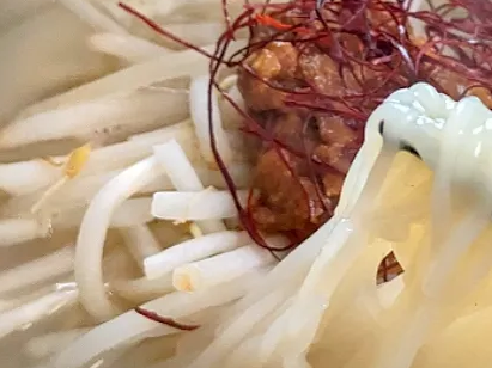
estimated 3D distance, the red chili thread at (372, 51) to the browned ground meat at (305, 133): 2 centimeters
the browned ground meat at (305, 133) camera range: 28 centimeters
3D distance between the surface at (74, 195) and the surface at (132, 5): 5 centimeters
